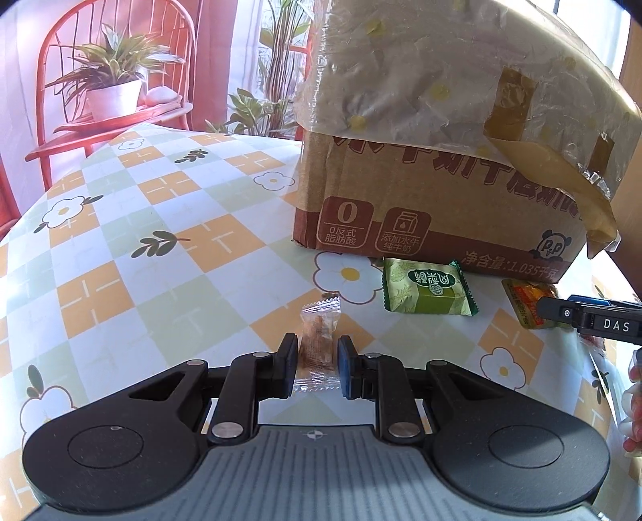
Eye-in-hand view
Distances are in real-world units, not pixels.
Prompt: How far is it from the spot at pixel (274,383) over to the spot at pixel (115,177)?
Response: ~12.7 in

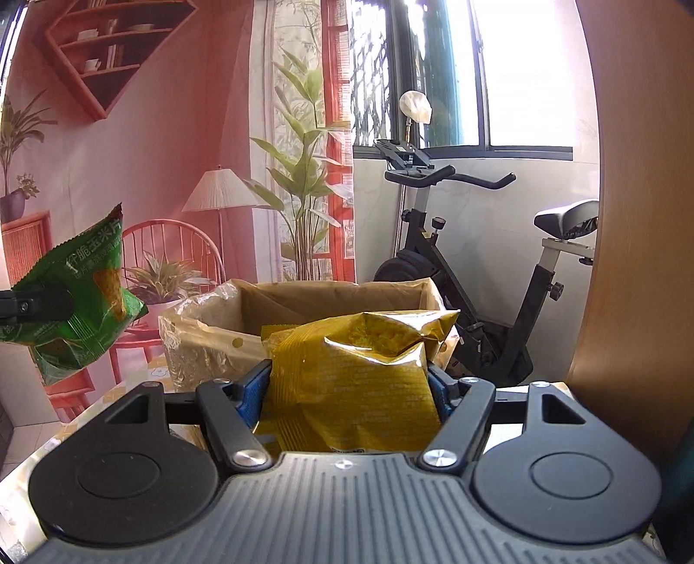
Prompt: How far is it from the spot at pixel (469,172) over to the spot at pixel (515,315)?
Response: ~25.2 in

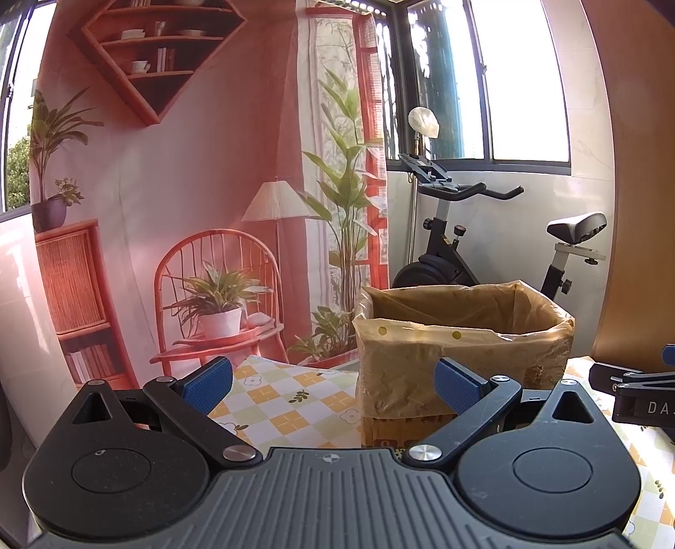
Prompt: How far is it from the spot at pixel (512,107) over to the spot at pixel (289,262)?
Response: ~53.9 in

